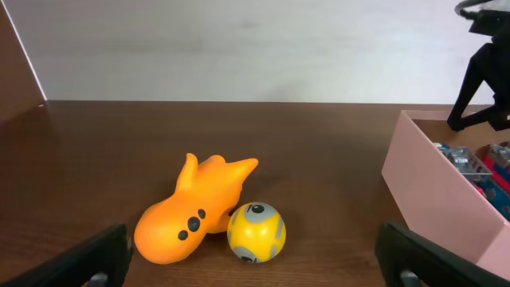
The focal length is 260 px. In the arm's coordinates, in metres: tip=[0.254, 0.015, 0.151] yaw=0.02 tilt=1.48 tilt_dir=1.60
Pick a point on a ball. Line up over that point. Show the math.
Ball: pixel (255, 231)
Where the gripper would land: below the image
Error right in the image ~ 0.000 m
Error up in the image ~ 0.098 m
Image right, in the arm's axes = (cos(yaw), sin(yaw)) = (cos(0.02), sin(0.02)) = (1.000, 0.020)
Image up, in the arm's axes = (-sin(yaw), cos(yaw)) = (-0.020, 1.000)
Move = error right * image right + error up * image up = 0.000 * (1.000, 0.020) + 0.098 * (-0.020, 1.000) = (-0.002, 0.098) m
New position = tip + move = (0.254, 0.015) + (-0.002, 0.098) = (0.252, 0.113) m
Length of the move = sqrt((-0.002)**2 + 0.098**2) = 0.098 m
Lined up already (within 0.02 m)? 0.098 >= 0.02, so no
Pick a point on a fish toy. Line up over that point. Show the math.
Fish toy: pixel (195, 211)
Where the gripper would land: below the image
Error right in the image ~ -0.059 m
Error up in the image ~ 0.116 m
Image right, in the arm's axes = (cos(yaw), sin(yaw)) = (cos(0.02), sin(0.02)) = (1.000, 0.020)
Image up, in the arm's axes = (-sin(yaw), cos(yaw)) = (-0.020, 1.000)
Move = error right * image right + error up * image up = -0.059 * (1.000, 0.020) + 0.116 * (-0.020, 1.000) = (-0.061, 0.115) m
New position = tip + move = (0.254, 0.015) + (-0.061, 0.115) = (0.193, 0.130) m
Length of the move = sqrt((-0.061)**2 + 0.115**2) = 0.130 m
Lined up already (within 0.02 m)? 0.130 >= 0.02, so no
